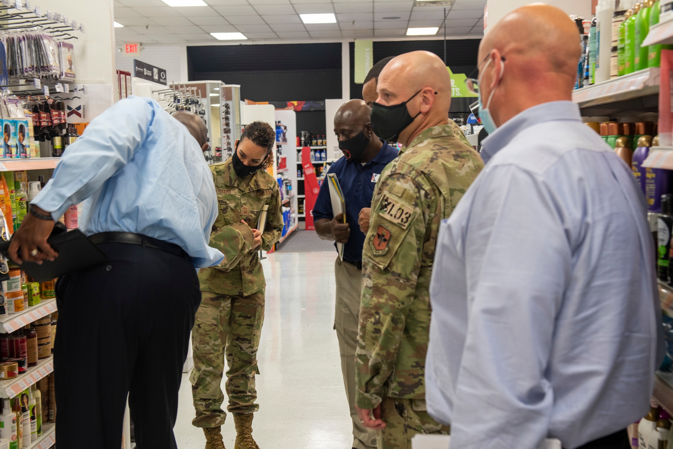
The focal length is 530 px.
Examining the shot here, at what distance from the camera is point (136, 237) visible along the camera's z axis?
1.69 metres

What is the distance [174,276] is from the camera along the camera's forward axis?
177 cm

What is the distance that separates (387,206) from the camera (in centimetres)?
152

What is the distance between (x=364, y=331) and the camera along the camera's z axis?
61.2 inches

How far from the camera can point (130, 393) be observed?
1873mm

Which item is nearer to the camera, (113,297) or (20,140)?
(113,297)

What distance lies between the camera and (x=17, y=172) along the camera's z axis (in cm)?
237

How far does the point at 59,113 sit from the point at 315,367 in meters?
2.62

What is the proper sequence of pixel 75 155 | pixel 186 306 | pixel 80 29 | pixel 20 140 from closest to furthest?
pixel 75 155, pixel 186 306, pixel 20 140, pixel 80 29

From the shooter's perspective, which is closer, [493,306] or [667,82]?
[493,306]

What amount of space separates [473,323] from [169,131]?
52.1 inches

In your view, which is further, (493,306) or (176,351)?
(176,351)

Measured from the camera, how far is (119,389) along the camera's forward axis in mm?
1711

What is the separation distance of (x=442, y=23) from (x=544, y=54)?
463 inches

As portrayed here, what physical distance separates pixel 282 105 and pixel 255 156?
37.9 feet

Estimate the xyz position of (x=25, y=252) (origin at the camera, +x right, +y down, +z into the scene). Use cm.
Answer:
(-95, 9, 160)

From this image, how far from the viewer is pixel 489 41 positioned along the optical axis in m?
1.04

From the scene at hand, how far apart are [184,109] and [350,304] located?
349 cm

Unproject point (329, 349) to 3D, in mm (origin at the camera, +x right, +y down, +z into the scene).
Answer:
(-63, 1093, 4582)

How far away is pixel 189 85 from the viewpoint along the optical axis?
609 cm

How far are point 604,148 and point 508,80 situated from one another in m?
0.22

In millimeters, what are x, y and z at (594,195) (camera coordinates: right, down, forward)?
(436, -49, 889)

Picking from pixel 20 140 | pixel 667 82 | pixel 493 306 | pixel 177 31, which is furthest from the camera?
pixel 177 31
